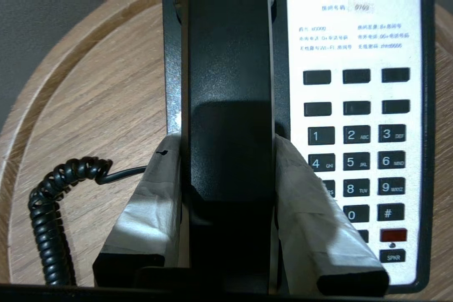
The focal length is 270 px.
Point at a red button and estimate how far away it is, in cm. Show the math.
Location: (393, 234)
Opposite edges: (380, 235), (406, 235)
Span in pixels = 406 - 380 = 26 px
Actual span: about 1.5 cm
Depth = focal length * actual span / span in pixels = 270 * 1.5 / 26 = 15.6 cm
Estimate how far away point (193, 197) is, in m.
0.091
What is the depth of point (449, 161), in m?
0.192
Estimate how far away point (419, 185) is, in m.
0.150
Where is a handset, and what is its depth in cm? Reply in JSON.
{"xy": [229, 83], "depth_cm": 9.6}
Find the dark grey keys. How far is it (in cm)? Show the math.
Location: (356, 161)
Opposite edges: (343, 161), (369, 161)
Span in pixels = 369 - 343 = 26 px
Actual span: about 1.5 cm
Depth = focal length * actual span / span in pixels = 270 * 1.5 / 26 = 15.6 cm
